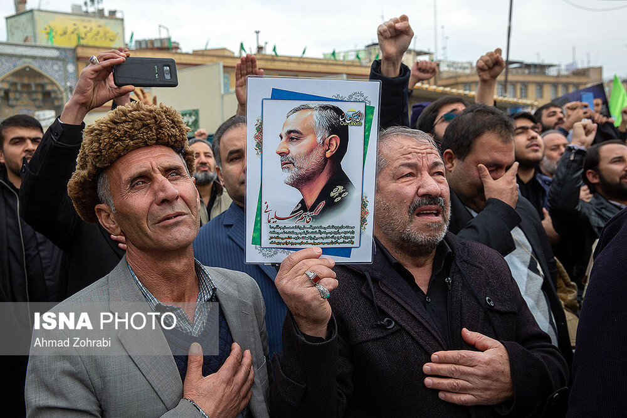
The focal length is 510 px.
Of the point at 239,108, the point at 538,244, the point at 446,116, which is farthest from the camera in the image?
the point at 446,116

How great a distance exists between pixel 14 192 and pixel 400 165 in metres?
2.52

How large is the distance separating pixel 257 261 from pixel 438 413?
0.82 metres

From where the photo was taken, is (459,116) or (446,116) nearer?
(459,116)

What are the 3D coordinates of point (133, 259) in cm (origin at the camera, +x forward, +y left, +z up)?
(181, 64, -18)

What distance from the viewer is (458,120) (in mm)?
3029

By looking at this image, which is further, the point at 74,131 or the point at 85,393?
the point at 74,131

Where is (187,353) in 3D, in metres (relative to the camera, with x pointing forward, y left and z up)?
(1.69, 0.42, -0.48)

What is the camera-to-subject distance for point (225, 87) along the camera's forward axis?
25.1 meters

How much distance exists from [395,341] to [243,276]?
2.17ft

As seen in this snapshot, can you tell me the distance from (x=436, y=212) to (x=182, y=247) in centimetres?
101

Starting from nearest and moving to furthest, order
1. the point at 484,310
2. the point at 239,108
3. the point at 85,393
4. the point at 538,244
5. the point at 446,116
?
1. the point at 85,393
2. the point at 484,310
3. the point at 538,244
4. the point at 239,108
5. the point at 446,116

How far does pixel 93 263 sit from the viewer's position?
2639 millimetres

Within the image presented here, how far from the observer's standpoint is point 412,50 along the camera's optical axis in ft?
124

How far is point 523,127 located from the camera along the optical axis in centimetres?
445

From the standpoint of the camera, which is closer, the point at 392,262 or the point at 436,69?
the point at 392,262

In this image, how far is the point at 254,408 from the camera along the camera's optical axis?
5.78 ft

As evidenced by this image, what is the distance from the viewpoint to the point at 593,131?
14.5ft

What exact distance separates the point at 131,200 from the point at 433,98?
49.9 feet

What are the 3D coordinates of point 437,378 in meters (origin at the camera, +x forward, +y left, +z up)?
(1.76, -0.43, -0.59)

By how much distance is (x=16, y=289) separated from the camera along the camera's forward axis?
3.06m

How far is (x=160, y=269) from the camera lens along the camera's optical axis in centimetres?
178

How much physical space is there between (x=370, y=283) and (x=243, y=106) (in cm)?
173
